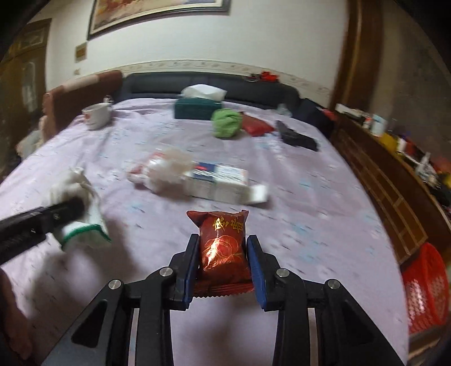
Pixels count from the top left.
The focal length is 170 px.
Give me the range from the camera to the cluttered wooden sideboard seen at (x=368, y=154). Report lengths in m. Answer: Around 0.621 metres.
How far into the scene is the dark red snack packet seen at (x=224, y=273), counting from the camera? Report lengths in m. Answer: 0.091 metres from the camera.
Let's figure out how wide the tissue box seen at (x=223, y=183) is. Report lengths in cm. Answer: My estimate is 4.7 centimetres.
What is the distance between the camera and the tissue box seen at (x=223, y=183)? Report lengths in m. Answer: Somewhere near 0.209 metres.
